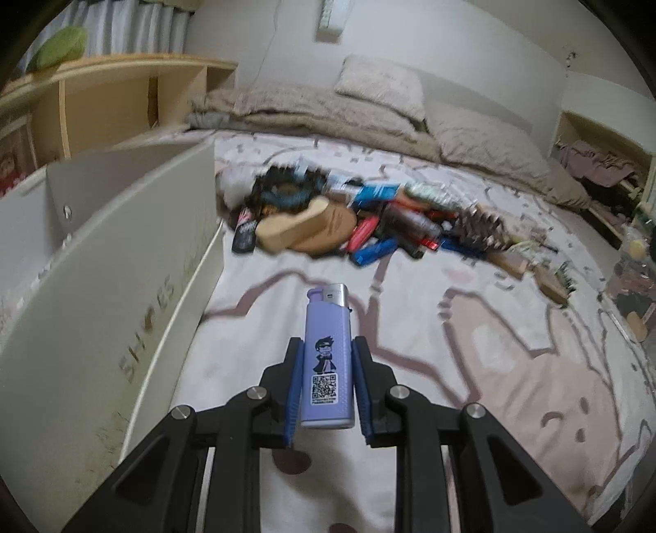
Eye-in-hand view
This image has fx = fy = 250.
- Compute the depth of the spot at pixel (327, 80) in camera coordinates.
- ~94.4 centimeters.
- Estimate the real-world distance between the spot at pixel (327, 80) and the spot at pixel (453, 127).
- ~63.7 centimeters.
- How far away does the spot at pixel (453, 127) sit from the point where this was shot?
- ~79.2 centimeters.
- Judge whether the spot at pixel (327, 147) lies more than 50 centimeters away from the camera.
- Yes.
